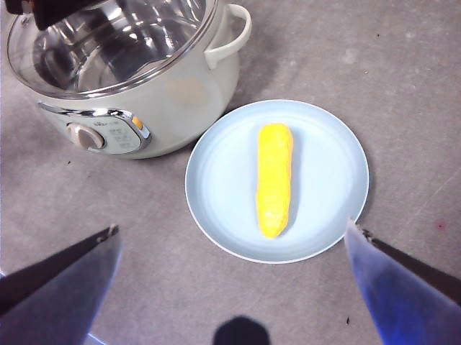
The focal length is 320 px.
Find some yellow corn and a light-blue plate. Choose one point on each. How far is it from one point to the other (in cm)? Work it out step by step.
Yellow corn: pixel (276, 138), depth ≈ 35.9 cm
Light-blue plate: pixel (328, 165), depth ≈ 37.2 cm
Gap across the image ≈ 6.9 cm
Depth gap = 37.2 - 35.9 = 1.3 cm
Straight-line distance = sqrt(gap across the image^2 + depth gap^2) = sqrt(6.9^2 + 1.3^2) = 7.0 cm
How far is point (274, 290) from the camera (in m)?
0.08
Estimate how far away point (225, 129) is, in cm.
40.6
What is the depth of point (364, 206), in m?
0.35
